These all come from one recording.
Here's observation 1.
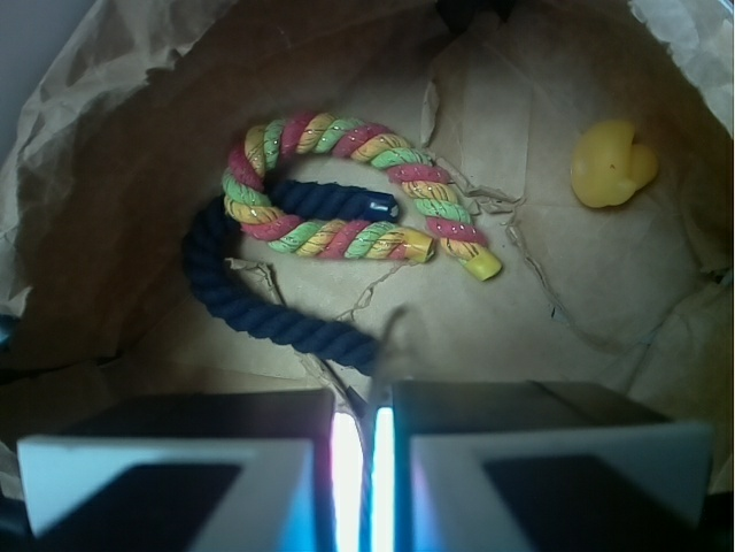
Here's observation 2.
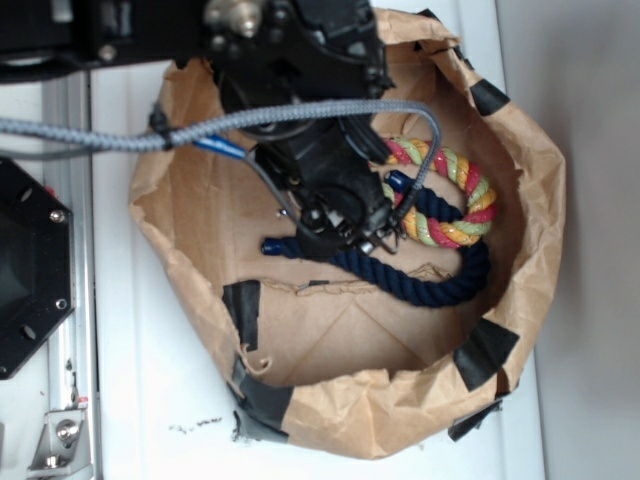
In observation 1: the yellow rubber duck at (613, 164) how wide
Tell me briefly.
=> 3.1 centimeters or so.
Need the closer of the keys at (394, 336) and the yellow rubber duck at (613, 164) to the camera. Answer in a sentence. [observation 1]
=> The closer one is the yellow rubber duck.
